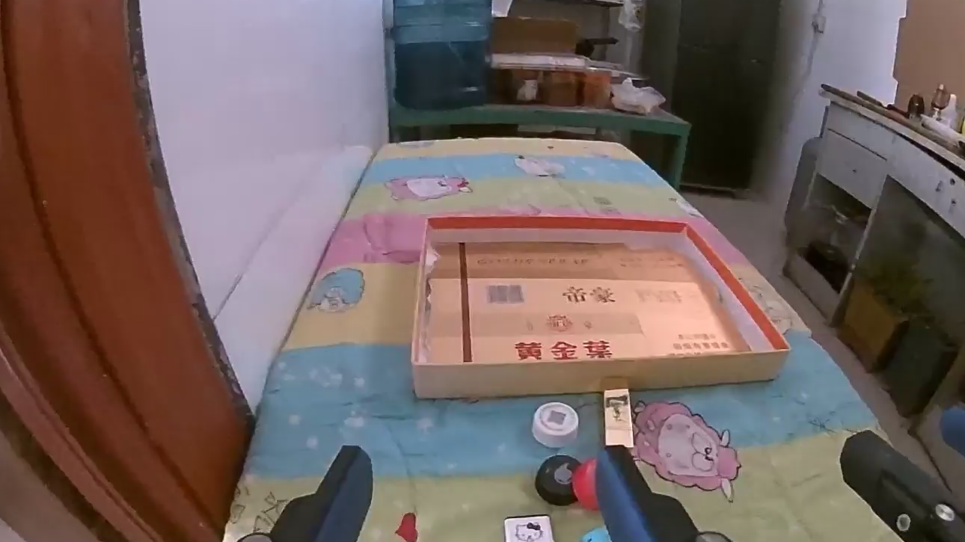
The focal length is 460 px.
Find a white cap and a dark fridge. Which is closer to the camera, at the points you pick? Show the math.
White cap: pixel (555, 424), depth ≈ 28.5 cm
Dark fridge: pixel (716, 52), depth ≈ 165.9 cm
Depths: 28.5 < 165.9
Answer: white cap
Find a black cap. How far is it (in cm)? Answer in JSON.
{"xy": [556, 480], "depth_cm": 25.3}
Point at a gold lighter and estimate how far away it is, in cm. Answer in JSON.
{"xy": [616, 416], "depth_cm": 28.3}
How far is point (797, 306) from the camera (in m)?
1.33
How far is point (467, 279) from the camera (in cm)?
42.2
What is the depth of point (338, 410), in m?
0.30
